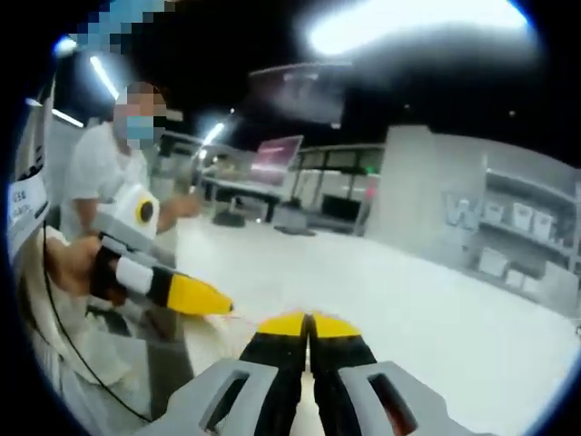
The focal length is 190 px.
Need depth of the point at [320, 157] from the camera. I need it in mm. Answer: The camera is 4902 mm from the point at [320, 157].
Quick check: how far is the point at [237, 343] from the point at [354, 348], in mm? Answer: Straight line: 106 mm.
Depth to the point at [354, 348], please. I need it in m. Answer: It's about 0.065 m away.
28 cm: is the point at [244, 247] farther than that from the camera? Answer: Yes.
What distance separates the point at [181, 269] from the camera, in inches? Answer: 8.2 in.
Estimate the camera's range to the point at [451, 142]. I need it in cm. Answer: Around 235.9 cm.
